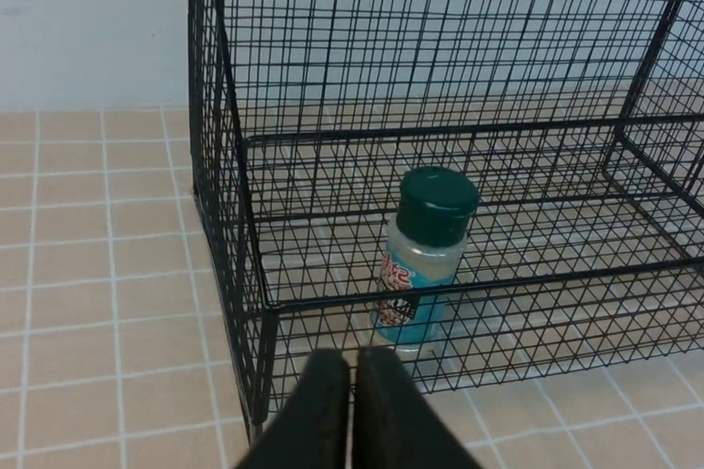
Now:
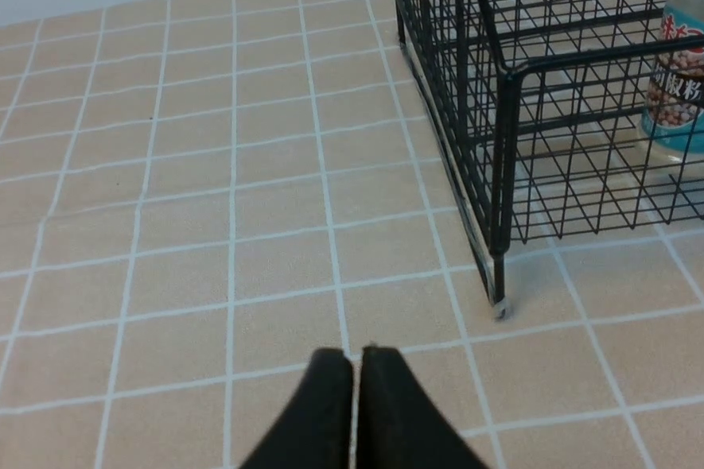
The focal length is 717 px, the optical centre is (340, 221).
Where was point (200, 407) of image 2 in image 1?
out of view
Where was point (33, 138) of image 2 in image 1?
out of view
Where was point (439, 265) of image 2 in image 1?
[212, 417]
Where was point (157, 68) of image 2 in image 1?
out of view
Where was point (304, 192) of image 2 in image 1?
[96, 340]
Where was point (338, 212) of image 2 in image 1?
[127, 361]
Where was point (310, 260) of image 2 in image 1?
[98, 409]
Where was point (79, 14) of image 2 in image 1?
out of view
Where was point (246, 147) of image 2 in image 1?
[43, 289]
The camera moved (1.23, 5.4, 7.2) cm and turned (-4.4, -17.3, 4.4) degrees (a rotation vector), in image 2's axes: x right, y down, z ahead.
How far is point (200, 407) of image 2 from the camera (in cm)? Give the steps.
Match in image 1: out of view, so can't triangulate
Depth ≈ 27.2 cm
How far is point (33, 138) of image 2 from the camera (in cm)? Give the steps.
Match in image 1: out of view, so can't triangulate
Depth ≈ 41.5 cm
